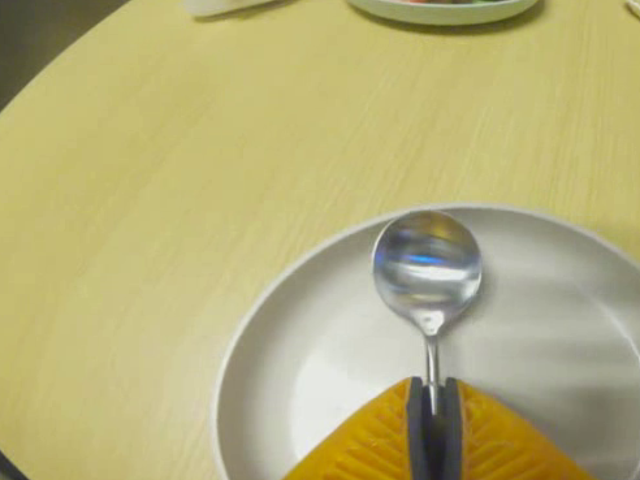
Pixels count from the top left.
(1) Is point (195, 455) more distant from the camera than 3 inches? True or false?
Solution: true
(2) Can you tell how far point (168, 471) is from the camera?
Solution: around 7.5 inches
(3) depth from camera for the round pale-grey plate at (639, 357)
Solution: around 6.0 inches
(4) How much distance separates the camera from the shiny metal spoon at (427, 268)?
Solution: around 7.0 inches
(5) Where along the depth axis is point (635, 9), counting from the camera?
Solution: around 11.1 inches
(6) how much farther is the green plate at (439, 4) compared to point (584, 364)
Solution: around 5.8 inches
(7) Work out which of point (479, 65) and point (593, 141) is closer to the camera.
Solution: point (593, 141)
